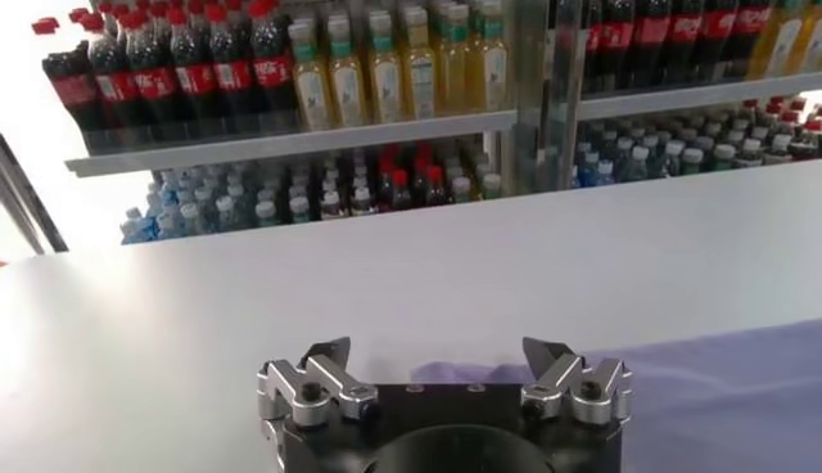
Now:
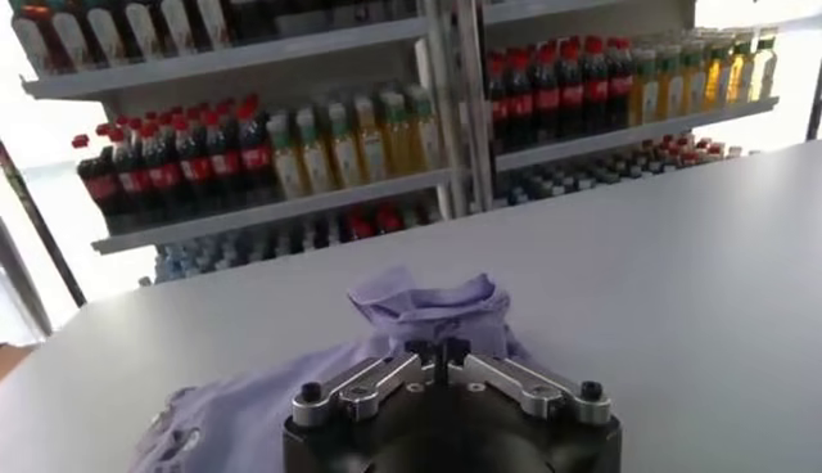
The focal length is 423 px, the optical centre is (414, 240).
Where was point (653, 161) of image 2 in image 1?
[757, 126]
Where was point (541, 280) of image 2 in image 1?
[775, 342]
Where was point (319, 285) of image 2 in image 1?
[362, 291]
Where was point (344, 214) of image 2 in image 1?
[375, 153]
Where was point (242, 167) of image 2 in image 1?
[254, 82]
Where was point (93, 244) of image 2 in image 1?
[67, 163]
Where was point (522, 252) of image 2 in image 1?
[708, 271]
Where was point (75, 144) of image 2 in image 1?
[37, 28]
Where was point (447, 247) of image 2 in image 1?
[569, 242]
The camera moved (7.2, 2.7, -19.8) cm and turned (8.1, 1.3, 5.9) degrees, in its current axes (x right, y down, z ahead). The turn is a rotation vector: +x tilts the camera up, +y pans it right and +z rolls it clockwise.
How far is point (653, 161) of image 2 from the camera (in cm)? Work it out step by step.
In image 1: (757, 126)
Lens distortion: small
Corrected for the turn = (757, 126) rotated by (-8.1, -1.3, -5.9) degrees = (721, 157)
Disparity in x = 721 − 653 = 68 px
Pixels from centre = 721 − 414 = 307 px
Depth = (focal length × move right − pixels from centre × move ahead) / disparity = (423 × 7.2 − 307 × (-19.8)) / 68 = (3045.6 − (-6078.6)) / 68 = 9124.2 / 68 = 134.2 cm
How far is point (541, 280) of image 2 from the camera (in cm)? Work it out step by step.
In image 1: (775, 342)
Lens distortion: small
Corrected for the turn = (775, 342) rotated by (-8.1, -1.3, -5.9) degrees = (784, 366)
Disparity in x = 784 − 541 = 243 px
Pixels from centre = 784 − 414 = 370 px
Depth = (focal length × move right − pixels from centre × move ahead) / disparity = (423 × 7.2 − 370 × (-19.8)) / 243 = (3045.6 − (-7326)) / 243 = 10371.6 / 243 = 42.7 cm
